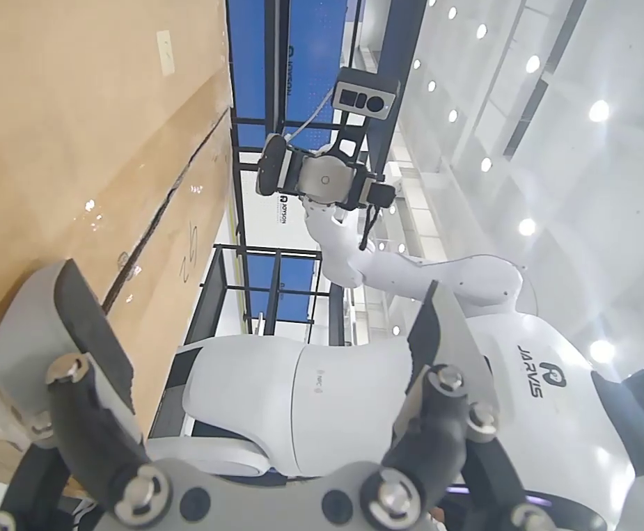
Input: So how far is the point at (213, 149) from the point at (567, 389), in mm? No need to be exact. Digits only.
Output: 492
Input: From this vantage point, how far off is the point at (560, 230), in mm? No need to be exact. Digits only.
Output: 4357
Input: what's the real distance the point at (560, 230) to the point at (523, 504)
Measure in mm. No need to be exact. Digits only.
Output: 5141
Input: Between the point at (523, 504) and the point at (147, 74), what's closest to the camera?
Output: point at (523, 504)
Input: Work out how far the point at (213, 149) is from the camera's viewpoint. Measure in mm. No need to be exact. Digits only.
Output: 274
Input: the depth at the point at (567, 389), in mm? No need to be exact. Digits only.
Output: 438
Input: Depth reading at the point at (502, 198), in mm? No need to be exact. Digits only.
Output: 4893
